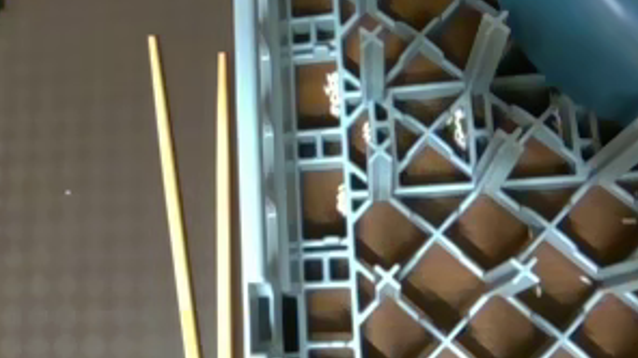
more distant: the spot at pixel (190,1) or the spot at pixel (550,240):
The spot at pixel (190,1)
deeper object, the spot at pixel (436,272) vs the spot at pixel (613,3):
The spot at pixel (436,272)
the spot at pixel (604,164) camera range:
35.0 cm
